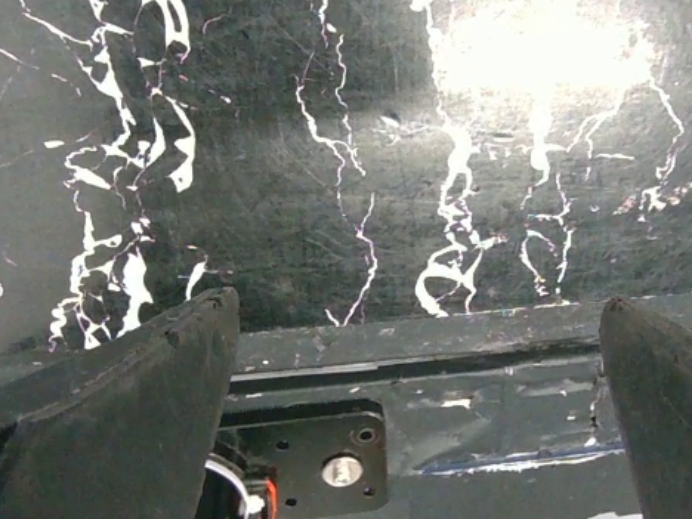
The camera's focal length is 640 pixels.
1. The spot at (499,433) — depth (centimeters)?
roughly 33.0 cm
2. Which one's further back, the spot at (187,58) or the spot at (3,289)?
the spot at (3,289)
3. Let me know the depth of the spot at (27,151). (in centimeters)
roughly 24.2 cm
